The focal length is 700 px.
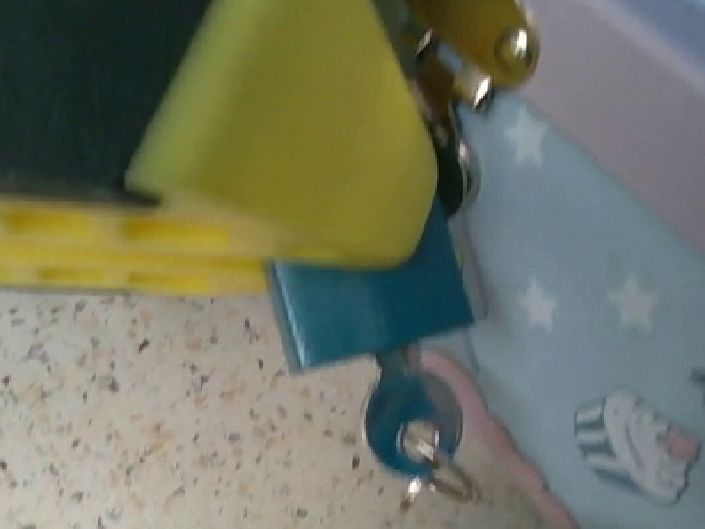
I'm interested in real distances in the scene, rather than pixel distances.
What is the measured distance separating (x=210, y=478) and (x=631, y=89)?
0.411 feet

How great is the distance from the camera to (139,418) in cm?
16.5

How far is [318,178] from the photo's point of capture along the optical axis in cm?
7.1

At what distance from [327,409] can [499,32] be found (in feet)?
0.351

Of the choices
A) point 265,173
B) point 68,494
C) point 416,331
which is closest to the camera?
point 265,173

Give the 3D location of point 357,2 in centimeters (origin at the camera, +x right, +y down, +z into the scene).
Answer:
(0.1, -2.6, 7.2)

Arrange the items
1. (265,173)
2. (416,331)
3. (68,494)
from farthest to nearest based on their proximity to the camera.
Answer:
1. (68,494)
2. (416,331)
3. (265,173)

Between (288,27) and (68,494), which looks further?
(68,494)

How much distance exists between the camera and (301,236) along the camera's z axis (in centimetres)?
7.1

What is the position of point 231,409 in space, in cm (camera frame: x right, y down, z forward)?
(-2.8, 3.4, 16.5)

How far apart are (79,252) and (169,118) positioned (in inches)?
1.09

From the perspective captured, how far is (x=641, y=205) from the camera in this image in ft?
0.250

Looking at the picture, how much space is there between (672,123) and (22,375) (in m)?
0.156

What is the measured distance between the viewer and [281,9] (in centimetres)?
6.4

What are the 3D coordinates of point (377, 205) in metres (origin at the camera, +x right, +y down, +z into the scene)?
(0.003, -0.007, 0.079)

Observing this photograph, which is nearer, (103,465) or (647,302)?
(647,302)

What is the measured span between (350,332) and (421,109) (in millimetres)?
31

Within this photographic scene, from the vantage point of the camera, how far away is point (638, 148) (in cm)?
7.3

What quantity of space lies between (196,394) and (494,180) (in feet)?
0.339

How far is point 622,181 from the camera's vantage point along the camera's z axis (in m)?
0.077

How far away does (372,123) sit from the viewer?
0.076 meters

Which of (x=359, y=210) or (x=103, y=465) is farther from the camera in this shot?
(x=103, y=465)

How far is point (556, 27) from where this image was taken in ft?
0.246
